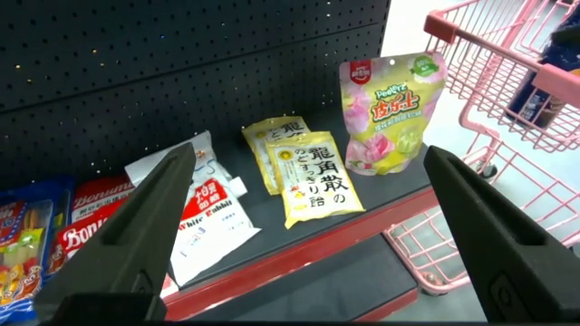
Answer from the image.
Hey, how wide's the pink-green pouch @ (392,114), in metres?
0.156 m
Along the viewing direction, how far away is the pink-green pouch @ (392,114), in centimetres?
48.3 cm
